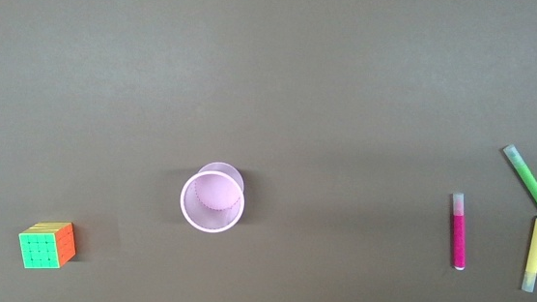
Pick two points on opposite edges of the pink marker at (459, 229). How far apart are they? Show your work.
Actual span ≈ 13.0 cm
Endpoints: (459, 193), (459, 269)
Apparent span = 269 − 193 = 76 px
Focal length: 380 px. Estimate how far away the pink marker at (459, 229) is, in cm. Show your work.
Distance = focal length × actual span / apparent span = 380 × 13.0 / 76 = 65.0 cm
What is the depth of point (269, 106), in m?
0.589
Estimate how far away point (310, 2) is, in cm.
55.2
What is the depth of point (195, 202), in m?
0.590
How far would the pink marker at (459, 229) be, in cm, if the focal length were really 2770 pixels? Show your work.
Distance = focal length × actual span / apparent span = 2770 × 13.0 / 76 = 473.8 cm
